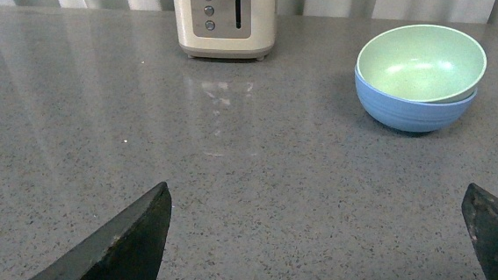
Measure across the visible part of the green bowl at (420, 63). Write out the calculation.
Actual span ≈ 13.3 cm
Edge pixels: (357, 63), (486, 63)
Span in the image = 486 - 357 = 129 px
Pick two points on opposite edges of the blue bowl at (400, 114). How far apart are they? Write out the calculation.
Actual span ≈ 10.8 cm
Edge pixels: (358, 94), (460, 114)
Span in the image = √((460 - 358)² + (114 - 94)²) = 104 px
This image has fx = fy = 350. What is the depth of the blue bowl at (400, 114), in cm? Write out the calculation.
Depth = focal length × actual span / span in the image = 350 × 10.8 / 104 = 36.3 cm
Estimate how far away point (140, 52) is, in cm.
57.5
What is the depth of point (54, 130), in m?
0.378
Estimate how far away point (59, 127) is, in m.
0.383
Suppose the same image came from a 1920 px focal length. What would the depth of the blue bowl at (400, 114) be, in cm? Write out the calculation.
Depth = focal length × actual span / span in the image = 1920 × 10.8 / 104 = 199.4 cm
